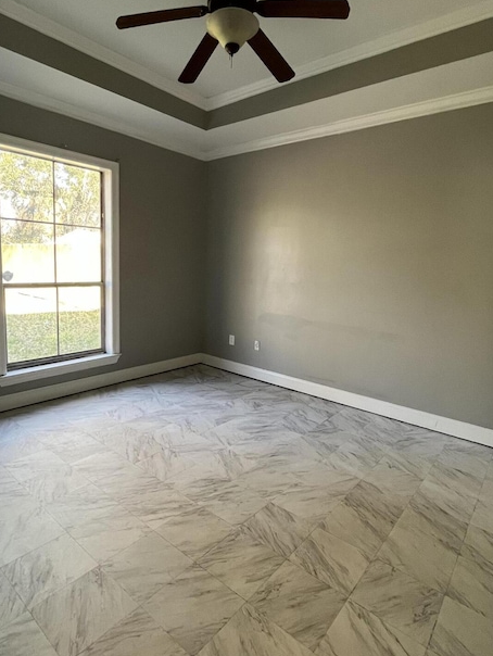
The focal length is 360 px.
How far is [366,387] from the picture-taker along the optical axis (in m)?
3.42

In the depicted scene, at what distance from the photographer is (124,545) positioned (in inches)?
67.8

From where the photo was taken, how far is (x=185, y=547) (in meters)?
1.73

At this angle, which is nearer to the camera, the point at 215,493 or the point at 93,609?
the point at 93,609

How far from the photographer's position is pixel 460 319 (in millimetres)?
2875

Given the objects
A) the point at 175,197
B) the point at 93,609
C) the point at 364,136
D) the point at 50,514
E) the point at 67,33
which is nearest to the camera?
the point at 93,609

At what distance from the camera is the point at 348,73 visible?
2630 mm

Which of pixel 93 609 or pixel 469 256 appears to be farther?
pixel 469 256

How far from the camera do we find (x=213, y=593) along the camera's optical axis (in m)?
1.51

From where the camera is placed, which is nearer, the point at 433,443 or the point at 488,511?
the point at 488,511

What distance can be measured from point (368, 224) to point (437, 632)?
9.12ft

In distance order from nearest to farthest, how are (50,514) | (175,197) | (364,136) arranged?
(50,514) < (364,136) < (175,197)

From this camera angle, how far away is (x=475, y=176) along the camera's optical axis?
2.69 metres

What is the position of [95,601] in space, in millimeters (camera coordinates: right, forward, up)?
(-597, 1448, -1060)

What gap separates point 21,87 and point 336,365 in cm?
365

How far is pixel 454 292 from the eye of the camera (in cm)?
288

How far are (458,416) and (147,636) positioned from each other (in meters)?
2.64

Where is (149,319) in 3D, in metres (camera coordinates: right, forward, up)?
(-1.13, 4.09, 0.12)

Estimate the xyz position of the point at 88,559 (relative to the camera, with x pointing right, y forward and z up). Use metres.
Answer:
(-0.71, 1.63, -1.02)

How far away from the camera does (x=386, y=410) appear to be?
10.9 feet

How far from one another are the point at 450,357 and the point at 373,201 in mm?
1478

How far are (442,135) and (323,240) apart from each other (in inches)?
49.7

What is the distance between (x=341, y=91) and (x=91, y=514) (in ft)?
10.8
